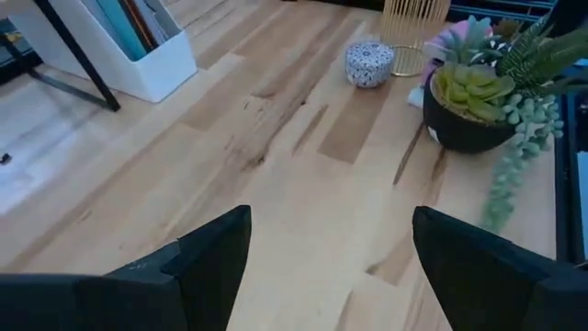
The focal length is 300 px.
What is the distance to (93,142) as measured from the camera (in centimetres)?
37.3

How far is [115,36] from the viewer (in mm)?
359

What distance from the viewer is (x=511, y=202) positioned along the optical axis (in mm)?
291

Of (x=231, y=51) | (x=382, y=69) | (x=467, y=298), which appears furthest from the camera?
(x=231, y=51)

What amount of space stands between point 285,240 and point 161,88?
0.937 feet

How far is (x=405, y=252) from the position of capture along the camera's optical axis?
26.5 cm

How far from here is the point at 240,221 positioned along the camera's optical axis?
0.092 meters

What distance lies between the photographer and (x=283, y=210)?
298 mm

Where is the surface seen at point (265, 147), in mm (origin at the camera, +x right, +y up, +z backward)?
(-38, 25, -354)

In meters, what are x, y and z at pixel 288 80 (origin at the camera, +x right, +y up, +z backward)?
(-0.013, 0.129, -0.438)

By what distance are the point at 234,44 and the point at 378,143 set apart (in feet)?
1.052

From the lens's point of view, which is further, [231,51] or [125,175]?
[231,51]

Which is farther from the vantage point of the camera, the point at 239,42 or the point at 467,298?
the point at 239,42

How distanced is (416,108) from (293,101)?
161 millimetres

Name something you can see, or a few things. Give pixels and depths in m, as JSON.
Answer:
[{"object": "holder", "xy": [414, 18], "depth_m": 0.429}]

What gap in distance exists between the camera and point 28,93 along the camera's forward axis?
1.469 feet

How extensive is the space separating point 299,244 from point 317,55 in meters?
0.324

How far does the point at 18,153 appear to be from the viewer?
0.365 metres
